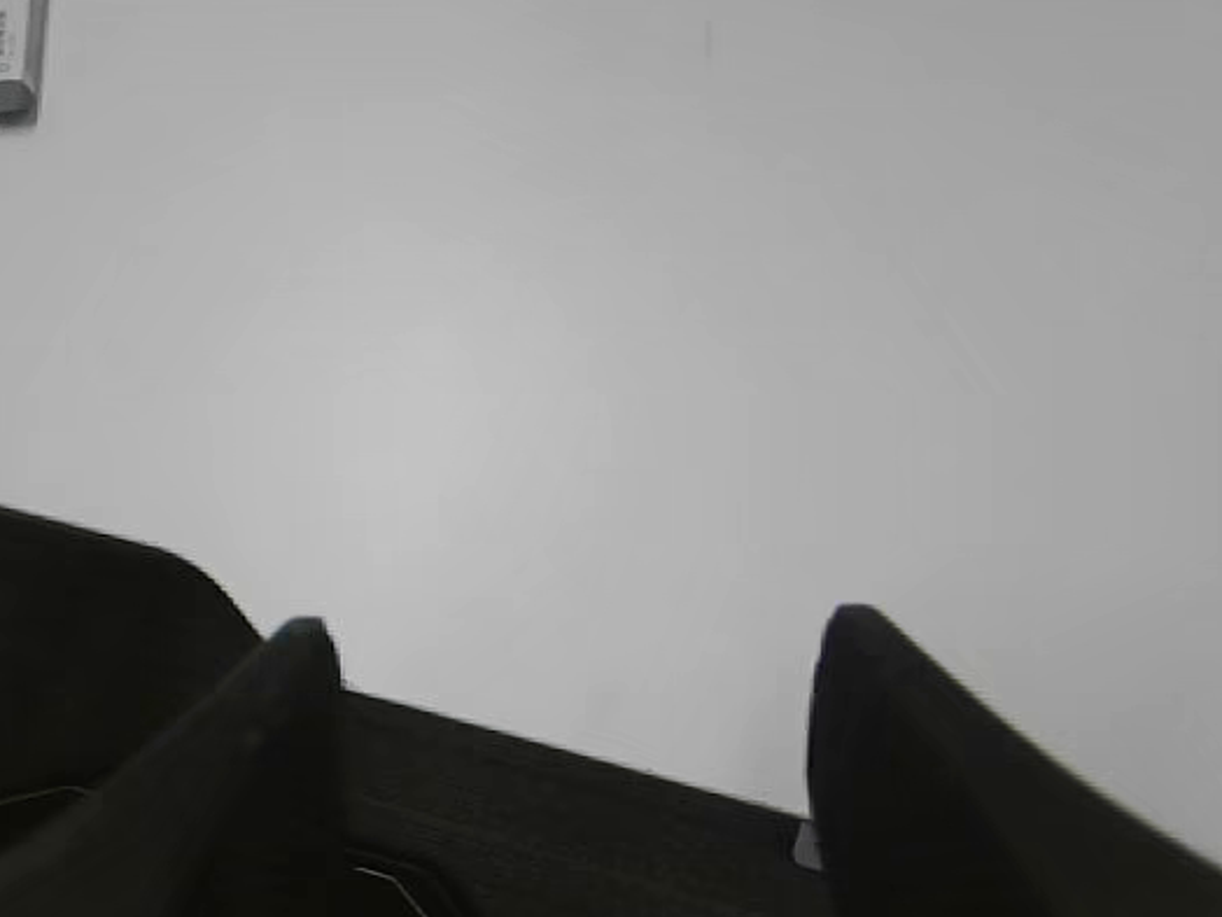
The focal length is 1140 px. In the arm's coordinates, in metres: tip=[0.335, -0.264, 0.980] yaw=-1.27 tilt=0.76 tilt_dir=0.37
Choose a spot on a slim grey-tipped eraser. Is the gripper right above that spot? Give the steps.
Slim grey-tipped eraser: pixel (10, 45)
Spot straight below the gripper: (635, 835)
Gap right in the picture ≈ -0.191 m
Gap up in the picture ≈ 0.235 m
Picture right, in the arm's axes = (cos(yaw), sin(yaw)) = (cos(-1.27), sin(-1.27)) = (0.296, -0.955)
Picture up, in the arm's axes = (-sin(yaw), cos(yaw)) = (0.955, 0.296)
Move = gap right × picture right + gap up × picture up = -0.191 × (0.296, -0.955) + 0.235 × (0.955, 0.296) = (0.168, 0.252) m
New position = tip + move = (0.335, -0.264) + (0.168, 0.252) = (0.503, -0.012) m
Distance to move = √(0.168² + 0.252²) = 0.303 m
Lined up (within 0.02 m)? 0.303 ≥ 0.02, so no
